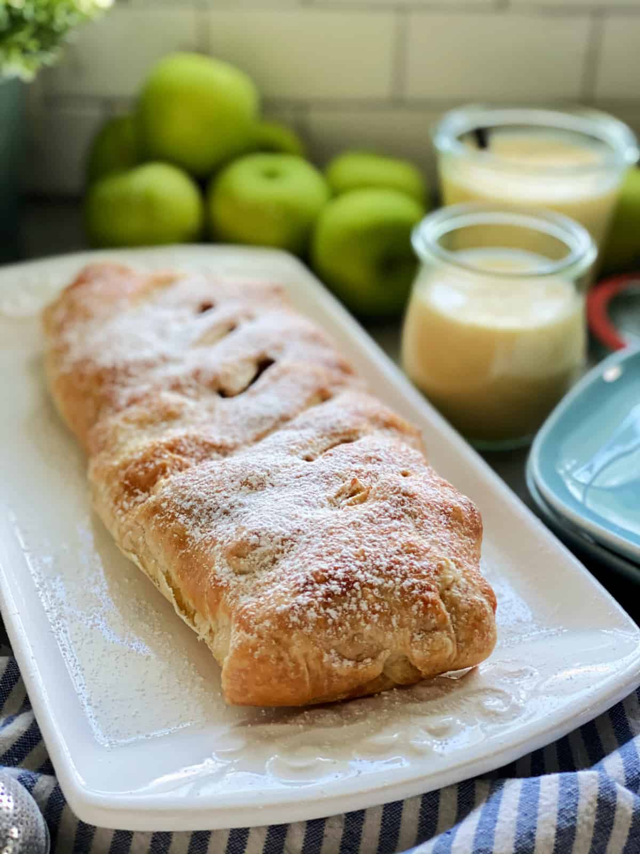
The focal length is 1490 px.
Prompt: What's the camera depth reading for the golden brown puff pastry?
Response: approximately 58.3 cm

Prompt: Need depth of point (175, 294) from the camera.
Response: approximately 70.2 cm

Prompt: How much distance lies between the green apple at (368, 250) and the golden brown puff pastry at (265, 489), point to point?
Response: approximately 22.2 cm

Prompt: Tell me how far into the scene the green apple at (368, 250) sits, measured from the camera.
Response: approximately 76.7 cm

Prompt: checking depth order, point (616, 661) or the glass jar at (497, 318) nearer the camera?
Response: point (616, 661)

